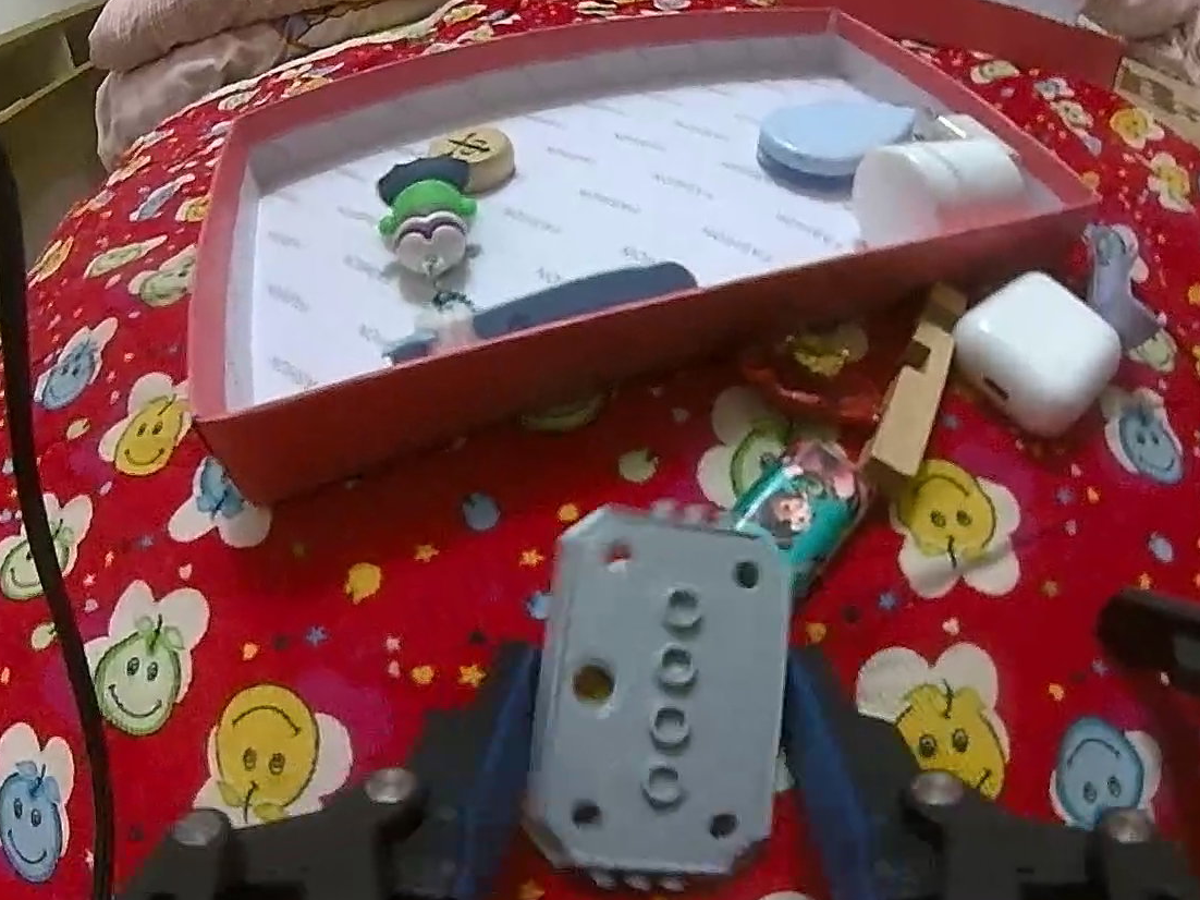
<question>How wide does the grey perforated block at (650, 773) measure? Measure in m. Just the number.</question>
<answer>0.042</answer>
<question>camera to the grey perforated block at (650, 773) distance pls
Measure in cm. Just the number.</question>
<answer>10.3</answer>
